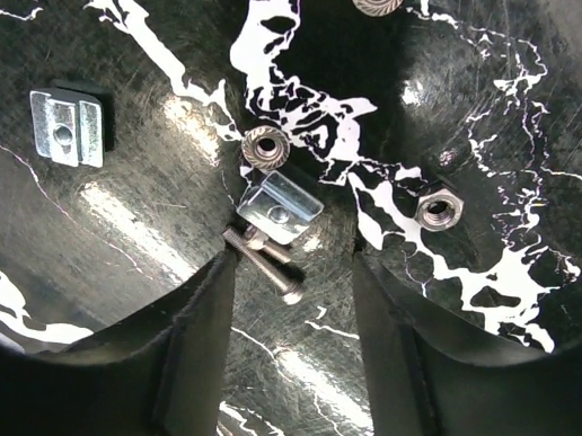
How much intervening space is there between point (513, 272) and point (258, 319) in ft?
0.305

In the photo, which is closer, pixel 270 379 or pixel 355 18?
pixel 355 18

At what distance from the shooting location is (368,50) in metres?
0.114

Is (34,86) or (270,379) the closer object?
(34,86)

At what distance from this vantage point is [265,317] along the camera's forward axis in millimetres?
168

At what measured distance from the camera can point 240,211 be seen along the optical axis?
13.7cm

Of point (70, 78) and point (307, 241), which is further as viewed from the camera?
point (307, 241)

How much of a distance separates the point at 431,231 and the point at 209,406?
8.5 centimetres

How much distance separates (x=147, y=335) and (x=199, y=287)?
1.16 inches

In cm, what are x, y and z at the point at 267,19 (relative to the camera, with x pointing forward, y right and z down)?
(11.1, -0.6, -5.1)

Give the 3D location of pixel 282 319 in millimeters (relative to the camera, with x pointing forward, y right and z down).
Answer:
(168, -3, 38)

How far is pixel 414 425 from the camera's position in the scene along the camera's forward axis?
0.074 meters

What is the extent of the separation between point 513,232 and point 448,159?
0.119 ft

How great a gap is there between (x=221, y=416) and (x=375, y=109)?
0.155 meters

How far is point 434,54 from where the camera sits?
0.114m

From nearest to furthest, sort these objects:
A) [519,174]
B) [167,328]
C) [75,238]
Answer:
[167,328], [519,174], [75,238]

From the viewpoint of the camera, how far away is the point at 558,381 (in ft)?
0.129

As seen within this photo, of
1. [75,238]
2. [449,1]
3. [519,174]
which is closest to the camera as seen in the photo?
[449,1]

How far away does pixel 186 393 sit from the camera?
0.086m

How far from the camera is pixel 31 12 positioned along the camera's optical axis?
11.3 cm

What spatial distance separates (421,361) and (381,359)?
0.109ft

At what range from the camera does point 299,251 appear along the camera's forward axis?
0.150m

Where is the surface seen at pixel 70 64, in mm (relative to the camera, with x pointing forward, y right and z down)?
(120, -60, -42)
